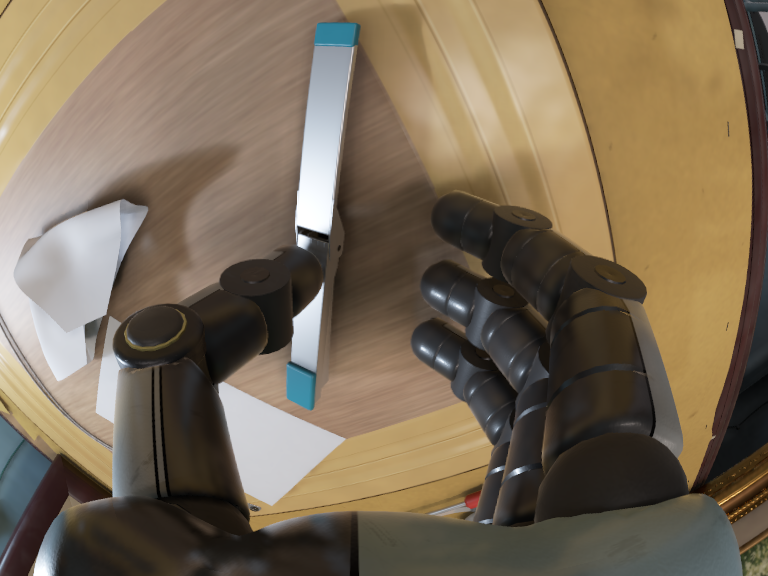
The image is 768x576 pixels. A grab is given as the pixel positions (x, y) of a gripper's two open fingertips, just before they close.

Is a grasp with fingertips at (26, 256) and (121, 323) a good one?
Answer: Yes

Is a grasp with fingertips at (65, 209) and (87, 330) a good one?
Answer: No

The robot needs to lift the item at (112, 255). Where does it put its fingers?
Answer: [[28, 235], [130, 318]]

